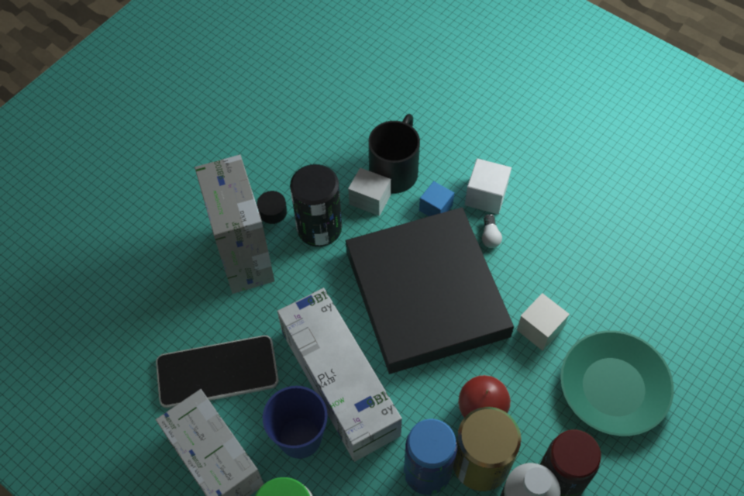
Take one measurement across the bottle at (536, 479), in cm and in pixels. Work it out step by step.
Physical size ≈ 5.6 cm
Endpoints: (507, 479), (556, 479)
Size in the image = 556 - 507 = 49 px
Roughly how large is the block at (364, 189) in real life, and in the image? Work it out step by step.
Physical size ≈ 5.9 cm
Endpoints: (351, 184), (388, 199)
Size in the image = sqrt((388 - 351)^2 + (199 - 184)^2) = 40 px
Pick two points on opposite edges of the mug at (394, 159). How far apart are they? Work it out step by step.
Physical size ≈ 10.7 cm
Endpoints: (394, 120), (394, 193)
Size in the image = 193 - 120 = 73 px
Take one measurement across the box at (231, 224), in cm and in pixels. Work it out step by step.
Physical size ≈ 6.2 cm
Endpoints: (212, 230), (260, 217)
Size in the image = sqrt((260 - 212)^2 + (230 - 217)^2) = 50 px
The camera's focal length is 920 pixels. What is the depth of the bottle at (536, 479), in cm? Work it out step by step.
Depth = focal length * physical size / size in the image = 920 * 5.6 / 49 = 105.1 cm
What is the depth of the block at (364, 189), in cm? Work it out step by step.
Depth = focal length * physical size / size in the image = 920 * 5.9 / 40 = 135.7 cm
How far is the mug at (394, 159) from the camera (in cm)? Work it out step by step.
Depth = focal length * physical size / size in the image = 920 * 10.7 / 73 = 134.8 cm
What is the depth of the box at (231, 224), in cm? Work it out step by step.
Depth = focal length * physical size / size in the image = 920 * 6.2 / 50 = 114.1 cm
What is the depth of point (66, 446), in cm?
118.9
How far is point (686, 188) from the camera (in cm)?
137.3
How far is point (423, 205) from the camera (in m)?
1.338
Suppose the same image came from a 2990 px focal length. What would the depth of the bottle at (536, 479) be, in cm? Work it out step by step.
Depth = focal length * physical size / size in the image = 2990 * 5.6 / 49 = 341.7 cm
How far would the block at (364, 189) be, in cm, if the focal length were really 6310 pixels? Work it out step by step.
Depth = focal length * physical size / size in the image = 6310 * 5.9 / 40 = 930.7 cm
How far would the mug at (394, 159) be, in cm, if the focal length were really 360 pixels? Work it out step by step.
Depth = focal length * physical size / size in the image = 360 * 10.7 / 73 = 52.8 cm
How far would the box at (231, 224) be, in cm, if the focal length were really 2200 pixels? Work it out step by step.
Depth = focal length * physical size / size in the image = 2200 * 6.2 / 50 = 272.8 cm
